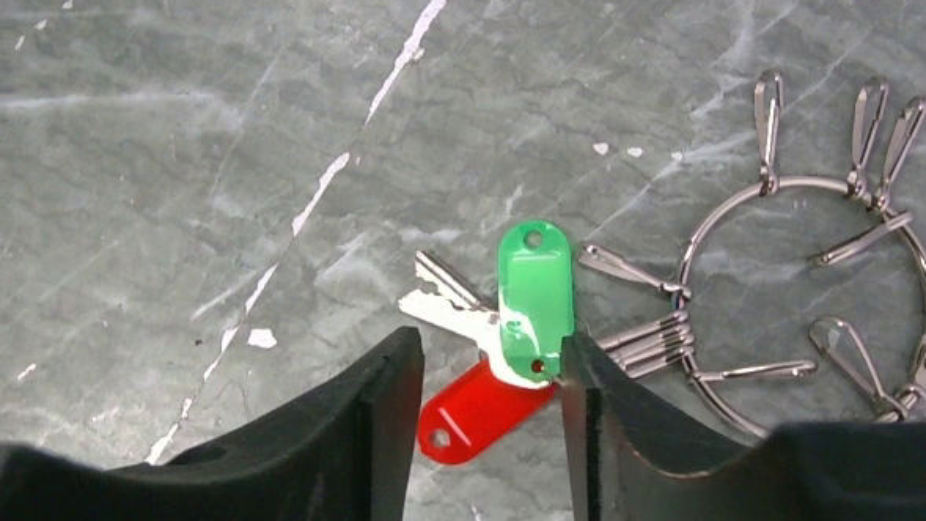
how much further forward from fingertips to the green key at (536, 258) approx. 1.5 in
does the red key at (480, 408) fall within 0.7 in of gripper tips
Answer yes or no. no
With a tolerance of 2 in, is the gripper pointed at the green key at (536, 258)? Answer yes or no. yes
